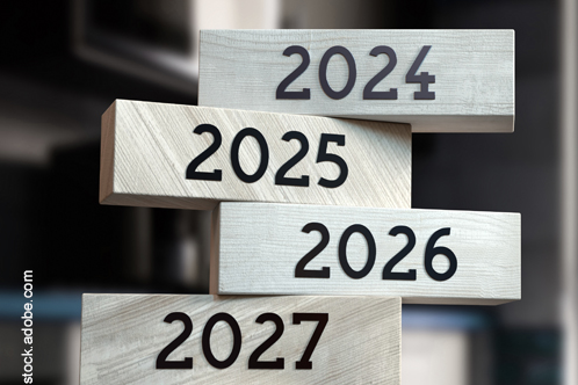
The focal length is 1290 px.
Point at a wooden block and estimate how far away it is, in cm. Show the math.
Pixel: (365, 74)
Endpoints: (200, 65), (513, 84)
Span in pixels = √((513 − 200)² + (84 − 65)²) = 314 px
Real span ≈ 7.7 cm
Depth = focal length × real span / span in pixels = 1290 × 7.7 / 314 = 31.6 cm
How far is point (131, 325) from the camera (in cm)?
29.3
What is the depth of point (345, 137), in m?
0.31
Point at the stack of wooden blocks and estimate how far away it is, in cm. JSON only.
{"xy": [306, 253], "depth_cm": 30.4}
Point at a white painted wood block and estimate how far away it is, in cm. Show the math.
Pixel: (247, 358)
Endpoints: (82, 342), (398, 342)
Span in pixels = 398 − 82 = 316 px
Real span ≈ 7.3 cm
Depth = focal length × real span / span in pixels = 1290 × 7.3 / 316 = 29.8 cm
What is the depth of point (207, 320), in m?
0.30
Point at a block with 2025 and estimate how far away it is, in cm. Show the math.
Pixel: (250, 158)
Endpoints: (101, 151), (410, 165)
Span in pixels = √((410 − 101)² + (165 − 151)²) = 309 px
Real span ≈ 7.3 cm
Depth = focal length × real span / span in pixels = 1290 × 7.3 / 309 = 30.5 cm
